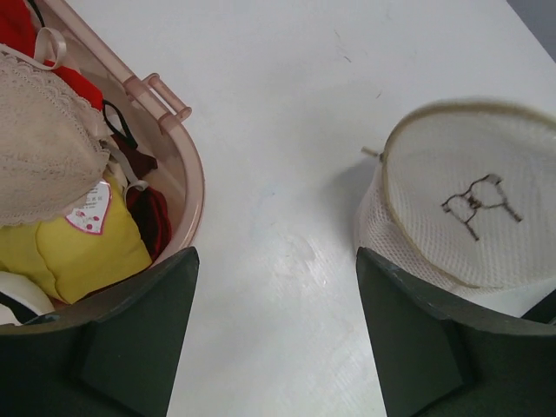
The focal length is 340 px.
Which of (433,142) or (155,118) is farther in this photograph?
(155,118)

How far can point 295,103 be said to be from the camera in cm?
45.4

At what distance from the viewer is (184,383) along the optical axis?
0.37 meters

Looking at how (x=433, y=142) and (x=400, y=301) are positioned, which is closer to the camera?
(x=400, y=301)

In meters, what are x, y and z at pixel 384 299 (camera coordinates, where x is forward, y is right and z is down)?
(0.111, 0.034, 0.028)

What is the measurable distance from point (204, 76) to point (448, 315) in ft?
1.47

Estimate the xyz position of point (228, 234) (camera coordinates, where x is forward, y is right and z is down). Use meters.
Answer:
(0.410, -0.062, 0.025)

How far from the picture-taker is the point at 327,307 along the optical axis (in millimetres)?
405

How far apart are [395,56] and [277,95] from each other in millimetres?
186

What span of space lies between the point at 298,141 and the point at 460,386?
39.9 cm

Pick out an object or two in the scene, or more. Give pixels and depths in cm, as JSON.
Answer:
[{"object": "beige lacy bra", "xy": [35, 148], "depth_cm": 25.6}, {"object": "tub", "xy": [193, 174], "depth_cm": 26.1}, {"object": "laundry bag", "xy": [460, 174], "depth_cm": 24.5}, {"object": "yellow garment", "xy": [61, 252], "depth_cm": 29.8}]

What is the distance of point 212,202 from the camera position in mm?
416

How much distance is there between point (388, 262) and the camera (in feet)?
0.39

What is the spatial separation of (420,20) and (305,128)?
0.26m

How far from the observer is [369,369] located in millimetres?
397

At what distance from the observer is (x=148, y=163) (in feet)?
1.32

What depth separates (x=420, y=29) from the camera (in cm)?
50.0
